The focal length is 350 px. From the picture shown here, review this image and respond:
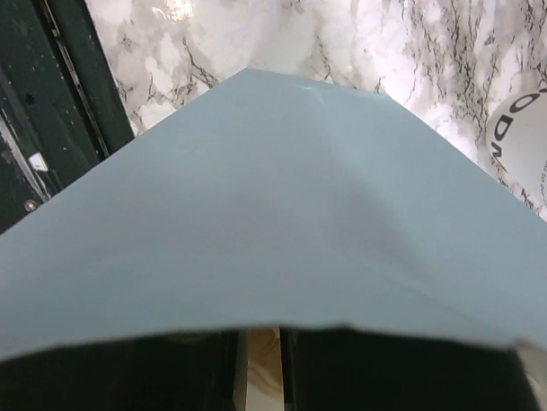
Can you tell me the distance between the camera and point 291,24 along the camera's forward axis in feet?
0.810

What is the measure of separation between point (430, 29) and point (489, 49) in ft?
0.151

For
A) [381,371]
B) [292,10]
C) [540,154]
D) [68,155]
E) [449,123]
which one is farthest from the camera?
[68,155]

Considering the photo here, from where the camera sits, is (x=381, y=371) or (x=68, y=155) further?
(x=68, y=155)

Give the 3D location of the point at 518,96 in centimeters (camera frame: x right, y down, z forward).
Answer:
(18.0, -8.0, 25.3)

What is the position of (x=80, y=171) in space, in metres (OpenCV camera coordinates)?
(-0.165, -0.029, 0.304)

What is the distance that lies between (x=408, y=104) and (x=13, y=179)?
33.2cm

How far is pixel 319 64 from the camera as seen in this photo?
0.257 meters

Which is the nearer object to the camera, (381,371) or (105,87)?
(381,371)

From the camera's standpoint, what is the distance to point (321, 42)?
251 mm

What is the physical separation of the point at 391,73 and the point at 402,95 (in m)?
0.019

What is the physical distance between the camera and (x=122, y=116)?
0.928 feet

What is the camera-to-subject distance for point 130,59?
0.261m

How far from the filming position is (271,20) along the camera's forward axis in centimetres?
24.6

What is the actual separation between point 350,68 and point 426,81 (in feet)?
0.188

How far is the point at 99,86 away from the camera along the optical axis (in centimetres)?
27.4

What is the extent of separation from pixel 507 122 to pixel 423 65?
0.235 ft

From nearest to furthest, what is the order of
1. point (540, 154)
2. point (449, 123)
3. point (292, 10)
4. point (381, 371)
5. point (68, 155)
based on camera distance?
point (381, 371) < point (540, 154) < point (292, 10) < point (449, 123) < point (68, 155)

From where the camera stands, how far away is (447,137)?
27.7 centimetres

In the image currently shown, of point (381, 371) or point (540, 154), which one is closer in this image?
point (381, 371)

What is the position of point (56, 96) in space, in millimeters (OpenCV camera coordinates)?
(-170, -85, 277)

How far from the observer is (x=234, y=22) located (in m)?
0.248

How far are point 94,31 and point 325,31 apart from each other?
6.56 inches
